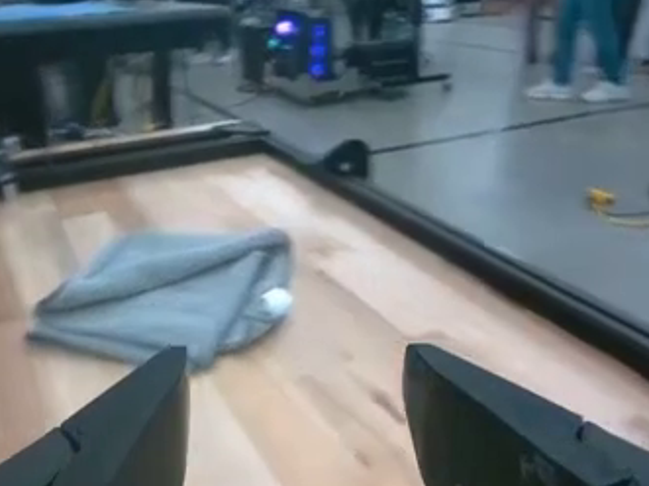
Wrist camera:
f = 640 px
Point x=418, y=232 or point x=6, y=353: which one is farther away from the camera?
point x=418, y=232
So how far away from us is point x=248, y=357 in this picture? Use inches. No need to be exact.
16
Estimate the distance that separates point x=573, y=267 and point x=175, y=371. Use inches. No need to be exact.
101
